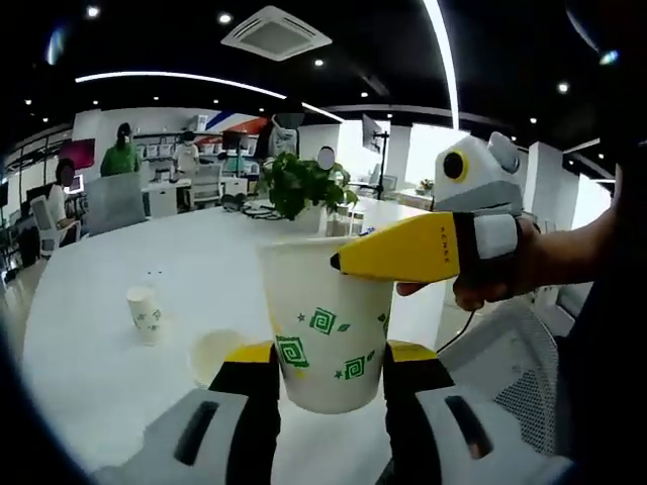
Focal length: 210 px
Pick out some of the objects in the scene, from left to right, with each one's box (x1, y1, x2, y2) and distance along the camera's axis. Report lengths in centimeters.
- gray mesh chair: [189, 163, 222, 210]; 252.8 cm
- black monitor: [222, 130, 249, 150]; 335.2 cm
- green potted plant: [263, 153, 358, 220]; 70.4 cm
- gray mesh chair: [383, 175, 397, 200]; 426.7 cm
- green potted plant: [415, 179, 434, 195]; 383.7 cm

